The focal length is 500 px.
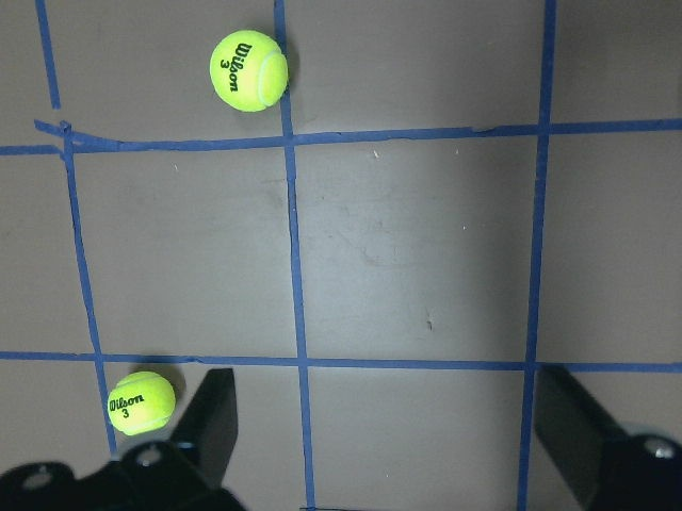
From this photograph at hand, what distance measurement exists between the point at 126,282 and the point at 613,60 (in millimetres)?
524

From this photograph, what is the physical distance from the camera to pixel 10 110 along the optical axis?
1.659 feet

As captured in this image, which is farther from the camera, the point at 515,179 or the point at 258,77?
the point at 515,179

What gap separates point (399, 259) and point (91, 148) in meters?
0.332

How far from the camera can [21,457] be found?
0.620 metres

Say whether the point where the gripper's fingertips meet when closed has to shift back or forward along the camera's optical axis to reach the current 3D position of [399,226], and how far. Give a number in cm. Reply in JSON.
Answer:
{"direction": "forward", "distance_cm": 33.2}

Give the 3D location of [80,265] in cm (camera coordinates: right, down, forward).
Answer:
(-29.3, 1.3, 54.2)

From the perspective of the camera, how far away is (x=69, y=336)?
567 mm

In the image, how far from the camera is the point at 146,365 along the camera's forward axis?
1.854 ft

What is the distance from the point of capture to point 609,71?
43.4 centimetres

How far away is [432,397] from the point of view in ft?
1.755

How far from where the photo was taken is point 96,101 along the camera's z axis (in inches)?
19.43

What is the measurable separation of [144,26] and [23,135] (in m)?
0.175

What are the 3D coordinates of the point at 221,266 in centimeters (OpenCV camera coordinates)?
(-13.5, 1.4, 52.4)

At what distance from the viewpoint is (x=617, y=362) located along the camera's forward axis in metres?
0.501

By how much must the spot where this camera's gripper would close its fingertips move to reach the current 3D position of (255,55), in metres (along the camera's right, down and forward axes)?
(-0.089, -0.201, 0.249)

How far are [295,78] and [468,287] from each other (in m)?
0.263

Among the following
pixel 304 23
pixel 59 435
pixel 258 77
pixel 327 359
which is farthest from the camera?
pixel 59 435

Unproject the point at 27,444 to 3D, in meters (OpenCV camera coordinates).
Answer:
(-0.399, 0.237, 0.614)

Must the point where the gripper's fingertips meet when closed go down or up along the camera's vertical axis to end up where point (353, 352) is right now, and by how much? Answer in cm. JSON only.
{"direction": "down", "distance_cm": 6.7}

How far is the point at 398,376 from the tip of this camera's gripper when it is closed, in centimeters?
38.7

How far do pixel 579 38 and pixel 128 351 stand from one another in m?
0.555

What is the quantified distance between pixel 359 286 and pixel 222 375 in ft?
1.238

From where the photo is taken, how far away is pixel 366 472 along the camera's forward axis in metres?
0.568

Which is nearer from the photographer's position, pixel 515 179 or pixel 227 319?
pixel 515 179

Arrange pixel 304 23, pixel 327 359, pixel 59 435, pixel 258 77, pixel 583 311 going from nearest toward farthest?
1. pixel 258 77
2. pixel 304 23
3. pixel 583 311
4. pixel 327 359
5. pixel 59 435

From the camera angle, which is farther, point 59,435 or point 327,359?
point 59,435
